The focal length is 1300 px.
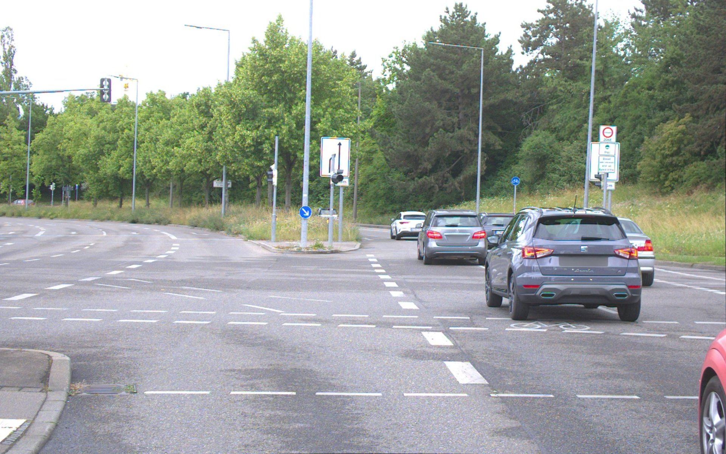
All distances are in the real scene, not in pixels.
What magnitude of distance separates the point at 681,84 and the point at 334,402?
228ft

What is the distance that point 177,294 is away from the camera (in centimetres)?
2199

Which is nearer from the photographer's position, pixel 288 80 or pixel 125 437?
pixel 125 437

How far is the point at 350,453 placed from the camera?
312 inches

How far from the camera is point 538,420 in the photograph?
30.2 ft

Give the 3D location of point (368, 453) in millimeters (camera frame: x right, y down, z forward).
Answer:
(48, 1402, 7938)

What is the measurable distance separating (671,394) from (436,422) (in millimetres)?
2479

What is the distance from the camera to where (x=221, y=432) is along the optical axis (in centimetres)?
869

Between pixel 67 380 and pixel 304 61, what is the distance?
5229 cm

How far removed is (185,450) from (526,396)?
3.34 meters

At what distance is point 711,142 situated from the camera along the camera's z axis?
230 ft

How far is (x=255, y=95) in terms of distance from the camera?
61126 millimetres

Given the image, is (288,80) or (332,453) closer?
(332,453)

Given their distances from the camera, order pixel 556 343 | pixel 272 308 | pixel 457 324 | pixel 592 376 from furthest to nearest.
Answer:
pixel 272 308
pixel 457 324
pixel 556 343
pixel 592 376

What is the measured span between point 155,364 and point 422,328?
4992 mm

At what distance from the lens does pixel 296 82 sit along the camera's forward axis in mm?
62498

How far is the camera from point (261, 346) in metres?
13.8

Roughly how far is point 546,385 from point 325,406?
233cm

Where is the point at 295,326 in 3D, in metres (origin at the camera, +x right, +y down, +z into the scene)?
(-0.82, 1.29, 16.16)

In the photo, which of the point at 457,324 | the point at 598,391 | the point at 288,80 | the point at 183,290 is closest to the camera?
the point at 598,391

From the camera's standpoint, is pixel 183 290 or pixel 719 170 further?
pixel 719 170

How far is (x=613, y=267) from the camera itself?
16.4 m

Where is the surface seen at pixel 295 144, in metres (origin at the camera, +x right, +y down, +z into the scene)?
(-3.05, -3.64, 61.14)
